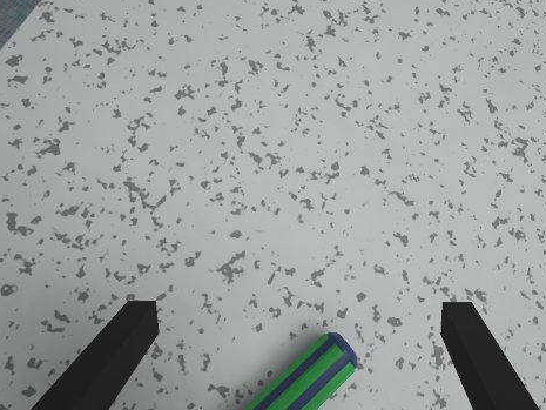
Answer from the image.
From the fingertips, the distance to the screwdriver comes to 0.086 m.
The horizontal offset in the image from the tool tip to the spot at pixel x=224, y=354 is 0.043 m to the left.
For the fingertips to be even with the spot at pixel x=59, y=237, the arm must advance 0.081 m.
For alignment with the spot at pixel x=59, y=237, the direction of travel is left.
